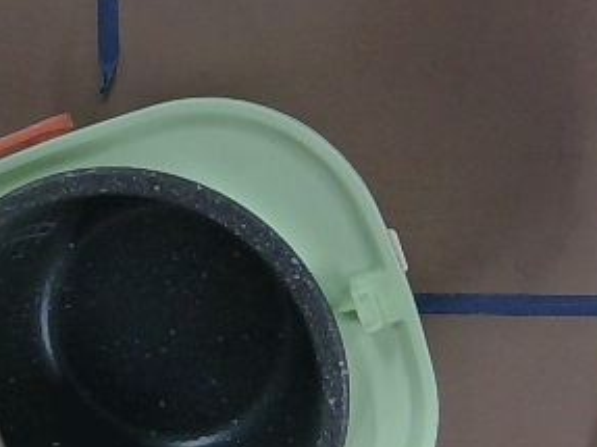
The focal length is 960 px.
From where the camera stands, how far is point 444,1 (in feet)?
1.454

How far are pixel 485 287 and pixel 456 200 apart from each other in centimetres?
4.4

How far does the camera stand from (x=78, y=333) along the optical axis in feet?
1.320

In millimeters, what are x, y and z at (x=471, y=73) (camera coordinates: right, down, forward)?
(78, -68, 447)

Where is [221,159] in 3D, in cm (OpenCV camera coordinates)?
(-2.4, -2.0, 30.2)

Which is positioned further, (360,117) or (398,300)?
(360,117)

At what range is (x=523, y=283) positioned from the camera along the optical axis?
0.460 metres

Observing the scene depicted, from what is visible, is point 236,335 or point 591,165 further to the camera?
point 591,165

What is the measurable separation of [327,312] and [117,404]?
0.507 ft

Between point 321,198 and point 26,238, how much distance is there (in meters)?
0.124

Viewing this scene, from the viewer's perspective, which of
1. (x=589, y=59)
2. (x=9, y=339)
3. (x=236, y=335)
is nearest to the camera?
(x=9, y=339)

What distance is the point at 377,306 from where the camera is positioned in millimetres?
300

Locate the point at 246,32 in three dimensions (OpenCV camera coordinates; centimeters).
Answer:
(-2.4, -8.9, 44.8)

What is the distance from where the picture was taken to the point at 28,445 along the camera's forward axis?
14.36 inches

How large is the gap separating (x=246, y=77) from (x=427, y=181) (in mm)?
97

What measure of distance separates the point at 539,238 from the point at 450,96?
78 millimetres

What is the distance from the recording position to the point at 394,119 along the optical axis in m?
0.451

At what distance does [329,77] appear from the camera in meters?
0.449

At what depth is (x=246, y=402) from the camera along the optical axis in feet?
1.337

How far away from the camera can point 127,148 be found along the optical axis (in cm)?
30.3

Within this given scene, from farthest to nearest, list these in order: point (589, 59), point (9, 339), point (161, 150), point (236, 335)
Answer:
point (589, 59)
point (236, 335)
point (9, 339)
point (161, 150)

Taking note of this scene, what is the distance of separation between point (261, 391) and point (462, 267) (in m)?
0.118

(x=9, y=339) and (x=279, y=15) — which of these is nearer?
(x=9, y=339)
